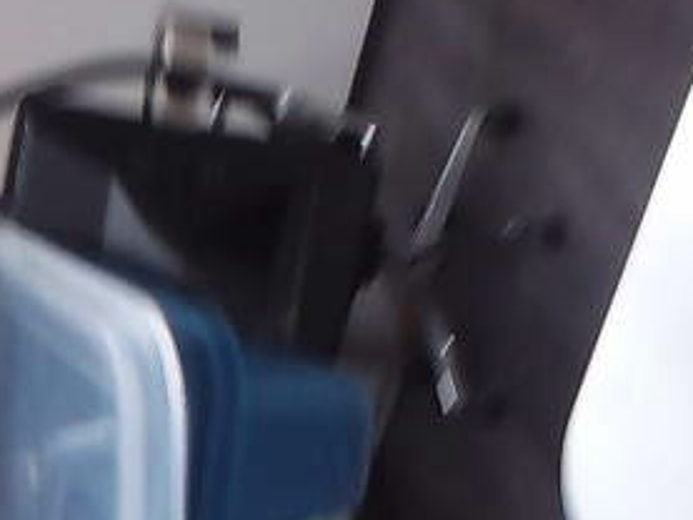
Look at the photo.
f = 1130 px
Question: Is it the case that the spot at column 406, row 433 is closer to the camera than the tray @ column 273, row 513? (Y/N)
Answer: N.

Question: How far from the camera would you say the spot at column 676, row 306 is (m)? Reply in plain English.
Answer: The distance from the camera to the spot at column 676, row 306 is 0.48 metres.

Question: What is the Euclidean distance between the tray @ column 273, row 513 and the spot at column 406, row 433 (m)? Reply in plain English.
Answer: The estimated distance from the spot at column 406, row 433 to the tray @ column 273, row 513 is 2.30 metres.

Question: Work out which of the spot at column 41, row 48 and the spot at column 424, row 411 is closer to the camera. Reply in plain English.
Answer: Of the spot at column 41, row 48 and the spot at column 424, row 411, nearest the camera position is the spot at column 424, row 411.

